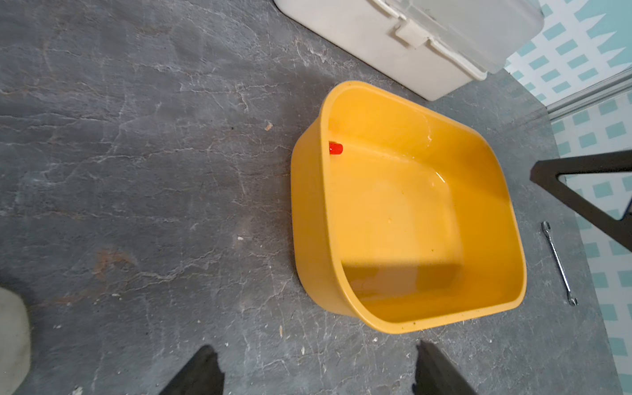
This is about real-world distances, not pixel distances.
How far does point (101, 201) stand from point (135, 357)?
81 millimetres

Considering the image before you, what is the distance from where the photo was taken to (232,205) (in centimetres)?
20.9

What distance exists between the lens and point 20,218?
0.144m

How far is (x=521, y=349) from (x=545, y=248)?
0.204m

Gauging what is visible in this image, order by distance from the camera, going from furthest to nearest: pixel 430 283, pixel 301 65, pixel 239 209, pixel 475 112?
pixel 475 112
pixel 430 283
pixel 301 65
pixel 239 209

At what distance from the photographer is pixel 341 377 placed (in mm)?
222

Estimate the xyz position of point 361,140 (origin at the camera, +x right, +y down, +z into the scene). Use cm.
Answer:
(4.3, -5.1, 28.7)

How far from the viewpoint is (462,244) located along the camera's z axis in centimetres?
34.6

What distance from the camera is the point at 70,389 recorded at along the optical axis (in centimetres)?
14.0

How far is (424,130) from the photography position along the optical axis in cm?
28.8

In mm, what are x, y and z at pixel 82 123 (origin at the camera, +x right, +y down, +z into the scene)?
(-134, -40, 169)

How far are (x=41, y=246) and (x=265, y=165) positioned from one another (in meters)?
0.138

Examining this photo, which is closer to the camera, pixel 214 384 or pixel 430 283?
pixel 214 384

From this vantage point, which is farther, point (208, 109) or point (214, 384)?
point (208, 109)

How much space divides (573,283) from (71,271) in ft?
2.316

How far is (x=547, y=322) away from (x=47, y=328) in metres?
0.562

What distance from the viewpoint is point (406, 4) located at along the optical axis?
0.869ft

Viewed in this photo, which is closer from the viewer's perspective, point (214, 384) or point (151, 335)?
point (214, 384)

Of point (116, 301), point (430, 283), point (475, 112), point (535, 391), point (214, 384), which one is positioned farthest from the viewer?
point (475, 112)

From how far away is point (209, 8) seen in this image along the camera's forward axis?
0.239 meters

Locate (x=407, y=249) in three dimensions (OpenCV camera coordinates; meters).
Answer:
(0.091, 0.048, 0.297)

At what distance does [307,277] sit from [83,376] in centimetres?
12.6

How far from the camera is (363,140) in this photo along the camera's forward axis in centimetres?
28.8
